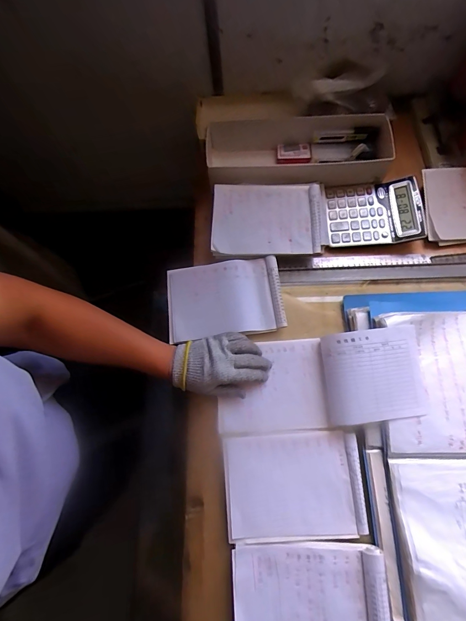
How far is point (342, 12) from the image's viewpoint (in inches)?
21.90

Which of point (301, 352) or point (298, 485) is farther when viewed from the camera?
point (301, 352)

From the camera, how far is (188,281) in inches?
22.37

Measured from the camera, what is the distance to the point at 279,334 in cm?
54.7

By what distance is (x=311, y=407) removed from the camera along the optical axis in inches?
19.66

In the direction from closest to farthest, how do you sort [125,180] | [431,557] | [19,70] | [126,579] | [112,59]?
[431,557] < [112,59] < [19,70] < [126,579] < [125,180]

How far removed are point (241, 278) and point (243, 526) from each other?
381 millimetres

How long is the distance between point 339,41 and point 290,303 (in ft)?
1.662

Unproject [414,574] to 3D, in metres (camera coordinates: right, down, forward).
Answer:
(0.238, 0.347, 0.412)

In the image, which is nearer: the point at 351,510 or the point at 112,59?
the point at 351,510

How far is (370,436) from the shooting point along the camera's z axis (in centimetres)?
47.0

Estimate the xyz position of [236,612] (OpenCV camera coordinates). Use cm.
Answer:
(0.4, 41.0, 42.5)

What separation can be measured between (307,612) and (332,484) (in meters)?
0.164

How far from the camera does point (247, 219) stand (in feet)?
1.864

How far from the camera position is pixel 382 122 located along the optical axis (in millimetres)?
599

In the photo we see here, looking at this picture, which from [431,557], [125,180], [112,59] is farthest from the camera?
[125,180]

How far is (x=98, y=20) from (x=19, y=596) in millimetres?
978

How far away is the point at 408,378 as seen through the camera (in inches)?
18.54

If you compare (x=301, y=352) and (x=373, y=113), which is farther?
(x=373, y=113)

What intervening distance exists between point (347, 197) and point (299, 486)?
51.4 cm

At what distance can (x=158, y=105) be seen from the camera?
65.6 cm

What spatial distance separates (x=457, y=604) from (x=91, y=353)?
57.2cm

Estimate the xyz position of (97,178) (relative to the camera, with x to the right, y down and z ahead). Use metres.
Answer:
(-0.332, -0.322, 0.768)
